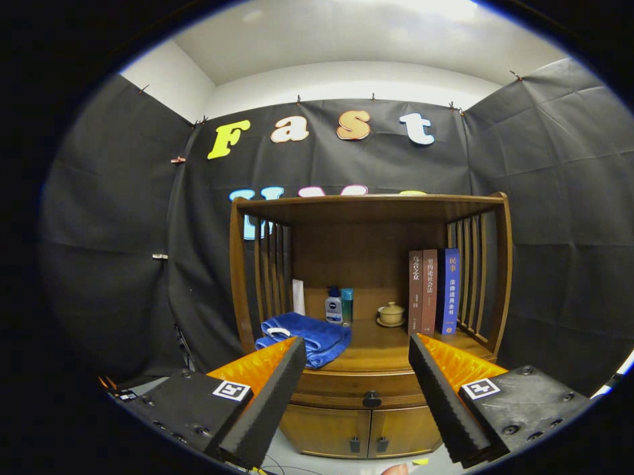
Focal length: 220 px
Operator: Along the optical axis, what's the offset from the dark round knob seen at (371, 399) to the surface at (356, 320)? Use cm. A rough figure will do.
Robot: 36 centimeters
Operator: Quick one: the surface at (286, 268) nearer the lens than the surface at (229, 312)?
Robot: yes
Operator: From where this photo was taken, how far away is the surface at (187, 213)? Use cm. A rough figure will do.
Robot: 117 centimeters
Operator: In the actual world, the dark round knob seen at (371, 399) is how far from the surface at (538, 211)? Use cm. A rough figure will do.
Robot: 102 centimeters
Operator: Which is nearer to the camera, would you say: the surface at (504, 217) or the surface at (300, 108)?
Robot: the surface at (504, 217)
